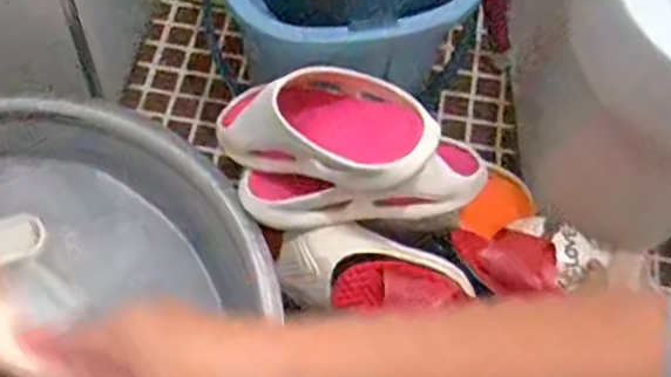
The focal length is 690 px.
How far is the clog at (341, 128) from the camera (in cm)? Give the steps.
Edges: (226, 105), (437, 147)
Physical size ≈ 21.8 cm
Size in the image = √((437 − 226)² + (147 − 105)²) = 215 px
Distance = focal length × physical size / size in the image = 690 × 21.8 / 215 = 70.0 cm
